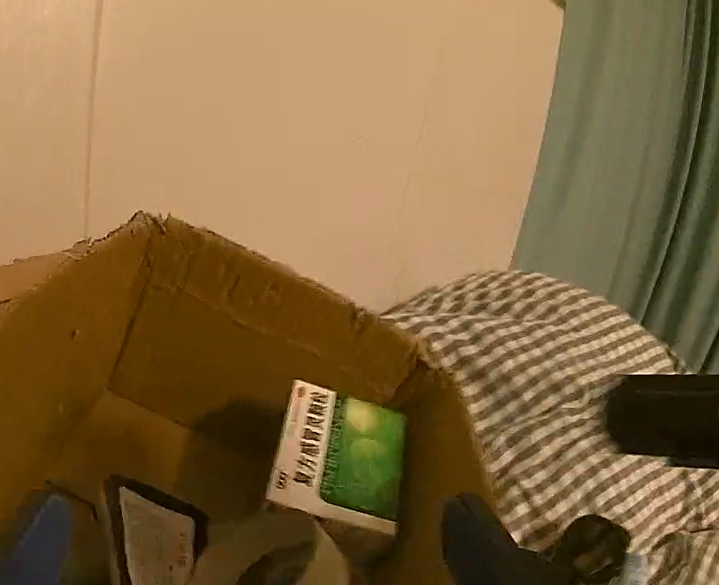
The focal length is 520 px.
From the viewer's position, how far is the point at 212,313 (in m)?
0.309

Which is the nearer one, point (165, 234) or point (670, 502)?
point (165, 234)

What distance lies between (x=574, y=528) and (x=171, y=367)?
1.089ft

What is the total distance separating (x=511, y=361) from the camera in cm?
50.3

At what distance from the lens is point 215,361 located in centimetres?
31.9

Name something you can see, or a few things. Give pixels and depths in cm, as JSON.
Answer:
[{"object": "cardboard box", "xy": [139, 369], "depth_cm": 31.7}]

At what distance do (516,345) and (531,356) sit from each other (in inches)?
0.78

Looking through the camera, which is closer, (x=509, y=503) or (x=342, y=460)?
(x=342, y=460)

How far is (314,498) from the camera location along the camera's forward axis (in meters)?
0.251

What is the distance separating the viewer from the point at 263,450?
33.9 cm

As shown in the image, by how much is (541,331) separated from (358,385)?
11.25 inches

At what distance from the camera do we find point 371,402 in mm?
333

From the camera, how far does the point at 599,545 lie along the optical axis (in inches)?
13.45

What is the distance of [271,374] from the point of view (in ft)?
1.062

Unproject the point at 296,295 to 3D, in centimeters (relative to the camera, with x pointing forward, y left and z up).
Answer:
(30.9, 3.8, -0.2)

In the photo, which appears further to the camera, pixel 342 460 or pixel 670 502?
pixel 670 502

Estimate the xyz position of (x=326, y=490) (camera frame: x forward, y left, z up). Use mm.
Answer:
(257, 15, -103)

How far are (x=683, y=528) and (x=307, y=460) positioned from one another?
15.42 inches
